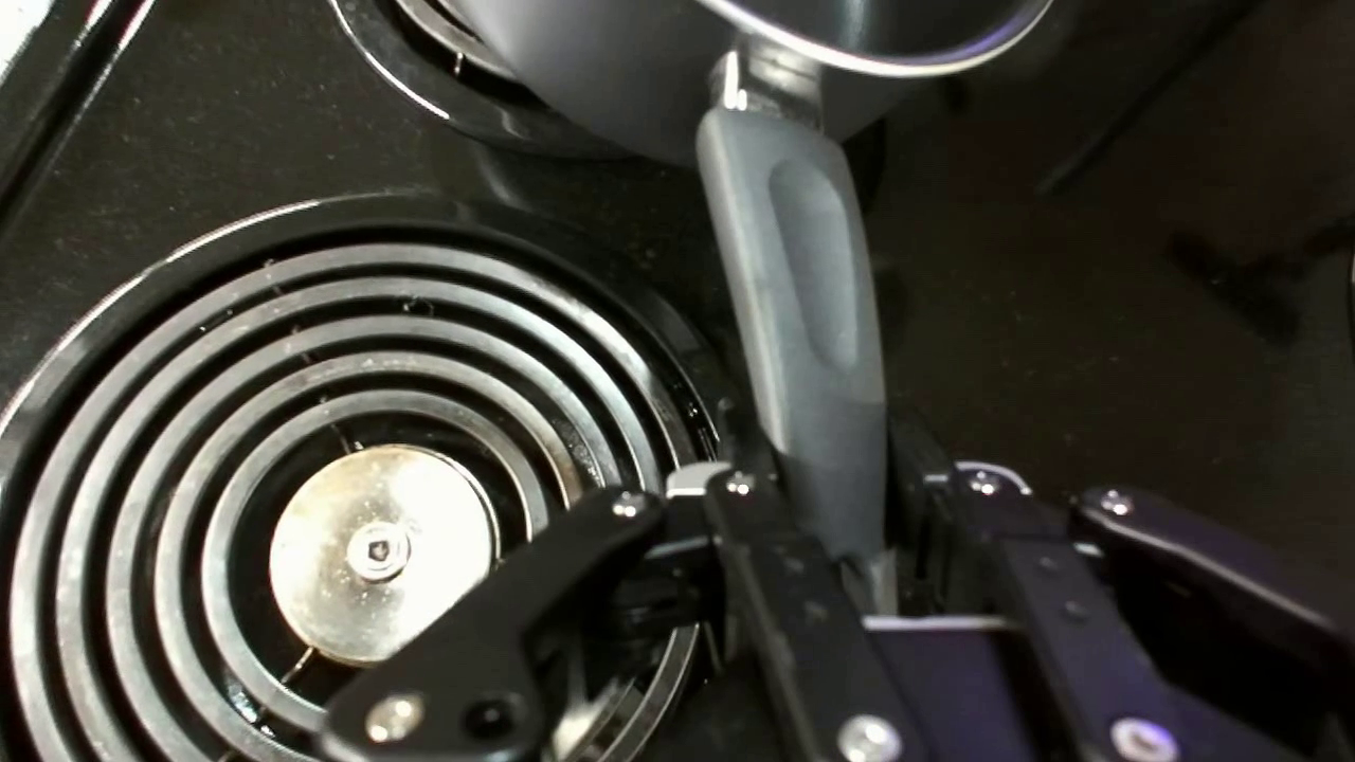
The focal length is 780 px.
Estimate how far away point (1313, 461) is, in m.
0.284
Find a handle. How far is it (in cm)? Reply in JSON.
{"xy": [774, 167], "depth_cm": 16.8}
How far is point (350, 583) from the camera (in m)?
0.216
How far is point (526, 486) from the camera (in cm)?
23.0
